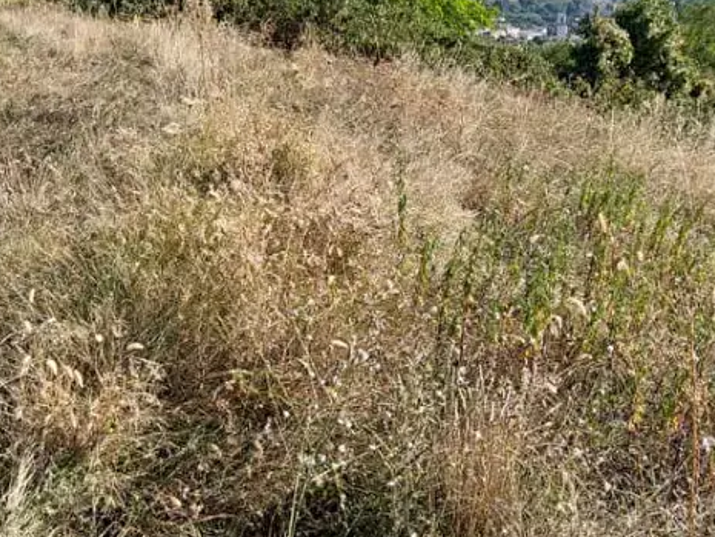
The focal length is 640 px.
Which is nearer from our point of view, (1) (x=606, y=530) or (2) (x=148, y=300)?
(1) (x=606, y=530)

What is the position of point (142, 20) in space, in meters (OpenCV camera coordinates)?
(-2.73, -3.13, 7.94)

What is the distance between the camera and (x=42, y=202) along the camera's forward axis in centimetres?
317

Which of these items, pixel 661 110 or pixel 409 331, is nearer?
pixel 409 331

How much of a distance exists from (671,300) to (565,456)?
2.88 ft

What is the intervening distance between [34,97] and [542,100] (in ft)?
15.9

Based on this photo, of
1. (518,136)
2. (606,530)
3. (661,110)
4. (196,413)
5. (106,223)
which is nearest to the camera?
(606,530)

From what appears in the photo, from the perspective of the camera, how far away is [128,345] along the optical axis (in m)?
2.09

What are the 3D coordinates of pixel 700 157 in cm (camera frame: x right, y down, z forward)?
(243, -79, 467)

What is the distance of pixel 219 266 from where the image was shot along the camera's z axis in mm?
2400

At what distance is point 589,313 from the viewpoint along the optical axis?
2324mm

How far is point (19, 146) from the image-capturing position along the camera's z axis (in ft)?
13.0

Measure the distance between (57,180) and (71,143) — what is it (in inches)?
24.7

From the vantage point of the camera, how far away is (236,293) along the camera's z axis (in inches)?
91.9

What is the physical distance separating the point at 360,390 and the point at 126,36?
5.81 metres

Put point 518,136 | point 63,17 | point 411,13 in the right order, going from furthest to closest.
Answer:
point 411,13 > point 63,17 > point 518,136

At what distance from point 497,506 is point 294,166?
7.19 feet

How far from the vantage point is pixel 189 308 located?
233cm

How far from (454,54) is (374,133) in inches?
167

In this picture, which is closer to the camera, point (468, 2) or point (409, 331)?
point (409, 331)

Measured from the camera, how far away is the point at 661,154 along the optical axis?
4618 millimetres

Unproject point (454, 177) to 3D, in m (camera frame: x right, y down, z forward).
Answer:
(0.60, -0.57, 4.06)

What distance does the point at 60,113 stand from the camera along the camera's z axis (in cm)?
455
